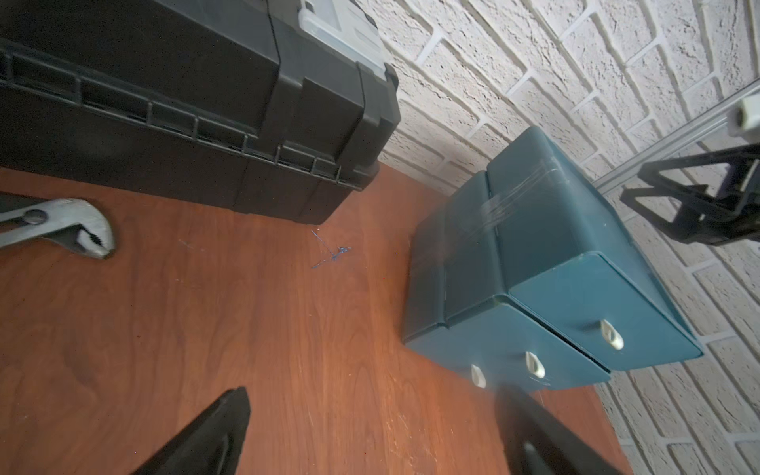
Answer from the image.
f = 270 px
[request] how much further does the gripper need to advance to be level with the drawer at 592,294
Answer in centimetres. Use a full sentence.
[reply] Counting only the direction the gripper points, the drawer at 592,294 is ahead of the jaw tips by 11.3 cm.
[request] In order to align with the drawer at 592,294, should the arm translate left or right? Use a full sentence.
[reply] Relative to the gripper, the drawer at 592,294 is on the right.
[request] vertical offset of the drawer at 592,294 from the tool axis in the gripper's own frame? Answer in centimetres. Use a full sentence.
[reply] In the tool frame, the vertical correction needed to align with the drawer at 592,294 is 4.5 cm down.
